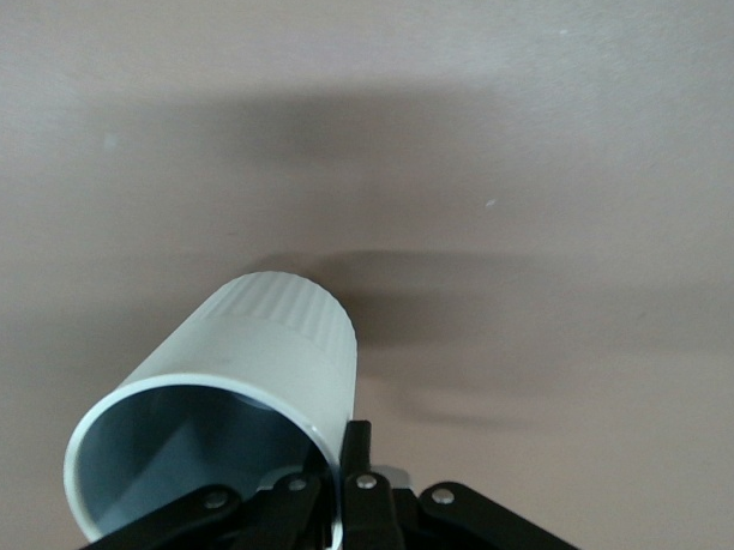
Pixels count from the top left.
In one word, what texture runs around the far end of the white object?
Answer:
Ridged
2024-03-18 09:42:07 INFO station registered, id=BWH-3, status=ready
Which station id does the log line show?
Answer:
BWH-3
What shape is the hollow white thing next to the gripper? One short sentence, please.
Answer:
It is shaped like a cylinder with an open round end.
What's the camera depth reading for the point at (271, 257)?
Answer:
24.8 centimeters
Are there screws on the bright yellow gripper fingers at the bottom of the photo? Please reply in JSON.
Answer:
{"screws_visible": true, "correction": "The gripper fingers are black, not bright yellow."}
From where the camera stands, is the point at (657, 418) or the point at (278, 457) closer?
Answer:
the point at (278, 457)
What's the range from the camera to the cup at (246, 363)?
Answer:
13.8 centimeters
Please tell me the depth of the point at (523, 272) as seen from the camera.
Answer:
23.2 centimeters
